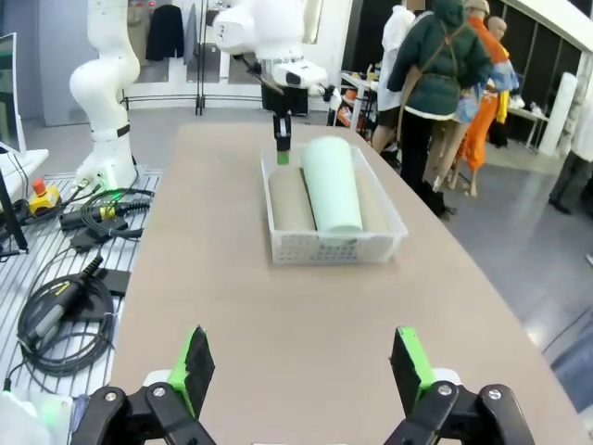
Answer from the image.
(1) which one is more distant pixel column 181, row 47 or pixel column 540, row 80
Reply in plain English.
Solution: Pixel column 540, row 80.
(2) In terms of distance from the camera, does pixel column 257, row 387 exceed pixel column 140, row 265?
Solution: No
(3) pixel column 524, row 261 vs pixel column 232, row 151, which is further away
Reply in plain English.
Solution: Pixel column 524, row 261, it's more distant.
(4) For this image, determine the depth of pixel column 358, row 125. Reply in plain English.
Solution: Somewhere near 3.12 meters.
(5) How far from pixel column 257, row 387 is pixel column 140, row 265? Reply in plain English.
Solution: roughly 0.26 meters
